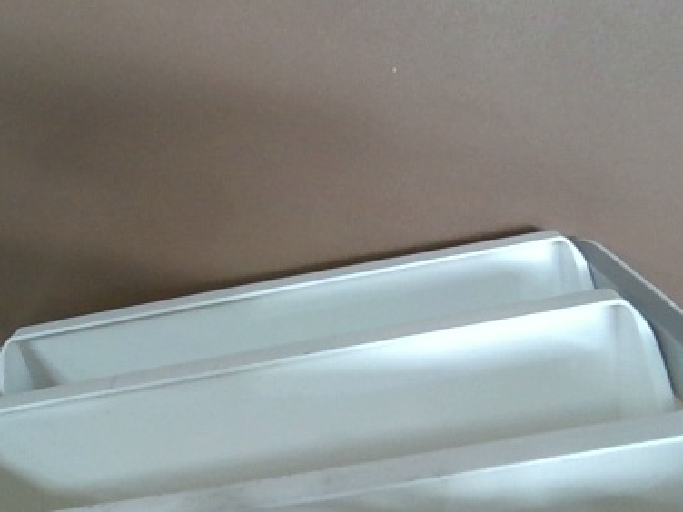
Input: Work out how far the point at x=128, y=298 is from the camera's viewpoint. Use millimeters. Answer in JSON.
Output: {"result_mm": 322}
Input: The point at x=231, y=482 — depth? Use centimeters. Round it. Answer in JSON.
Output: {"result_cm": 26}
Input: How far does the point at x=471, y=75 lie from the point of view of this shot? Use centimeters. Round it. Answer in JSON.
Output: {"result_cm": 30}
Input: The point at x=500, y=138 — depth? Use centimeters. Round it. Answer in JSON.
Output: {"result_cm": 31}
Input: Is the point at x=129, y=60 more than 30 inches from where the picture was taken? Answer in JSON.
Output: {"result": false}
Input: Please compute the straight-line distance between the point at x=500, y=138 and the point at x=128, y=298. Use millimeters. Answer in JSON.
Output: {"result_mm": 181}
